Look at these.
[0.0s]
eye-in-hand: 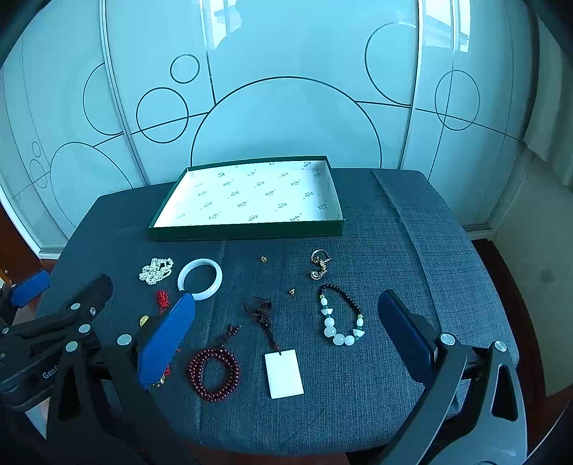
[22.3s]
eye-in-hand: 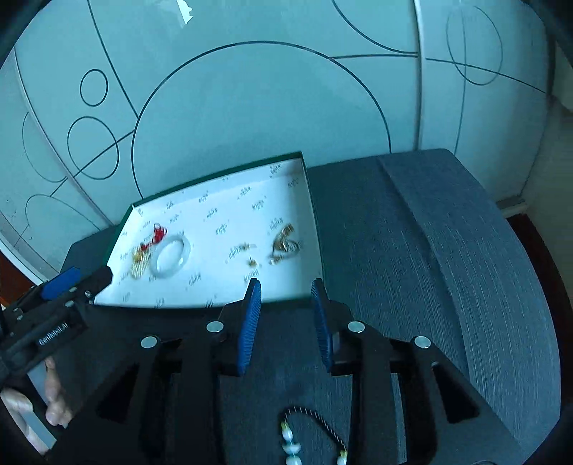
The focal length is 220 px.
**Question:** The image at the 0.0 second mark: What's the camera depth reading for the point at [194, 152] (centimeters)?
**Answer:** 49.5 cm

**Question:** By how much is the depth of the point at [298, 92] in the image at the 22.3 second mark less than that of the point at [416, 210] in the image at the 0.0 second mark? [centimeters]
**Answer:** 10.4 cm

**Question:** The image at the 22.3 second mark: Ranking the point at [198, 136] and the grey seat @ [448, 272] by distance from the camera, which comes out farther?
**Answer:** the point at [198, 136]

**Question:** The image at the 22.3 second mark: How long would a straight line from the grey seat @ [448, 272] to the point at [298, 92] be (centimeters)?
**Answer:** 30.1 cm

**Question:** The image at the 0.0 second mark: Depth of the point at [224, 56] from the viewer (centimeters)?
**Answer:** 33.7 cm

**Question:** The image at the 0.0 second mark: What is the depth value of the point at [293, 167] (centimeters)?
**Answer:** 48.0 cm

